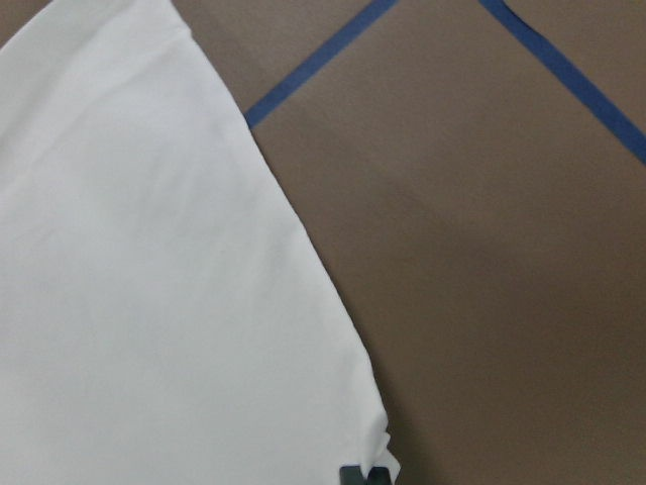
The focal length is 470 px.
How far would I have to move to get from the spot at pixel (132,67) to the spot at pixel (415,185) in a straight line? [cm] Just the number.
17.7
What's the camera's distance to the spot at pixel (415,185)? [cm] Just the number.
23.4
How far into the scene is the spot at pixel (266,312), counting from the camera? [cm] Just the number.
23.8
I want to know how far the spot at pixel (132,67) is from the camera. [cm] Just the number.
27.1
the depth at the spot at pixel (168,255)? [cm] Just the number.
25.1
